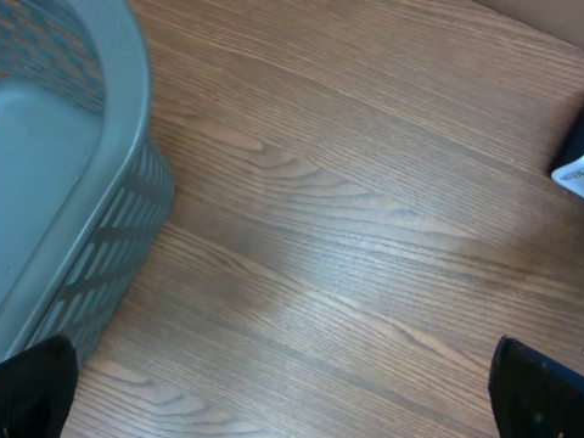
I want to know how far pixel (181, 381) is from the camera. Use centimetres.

About 42.1 cm from the camera.

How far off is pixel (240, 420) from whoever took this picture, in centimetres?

That's 42.1 cm.

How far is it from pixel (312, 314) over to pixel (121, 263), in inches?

They're about 8.4 in apart.

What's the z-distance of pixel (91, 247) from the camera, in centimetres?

I'd say 21.5 cm.

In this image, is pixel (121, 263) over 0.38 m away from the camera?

no

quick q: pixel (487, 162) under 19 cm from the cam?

no

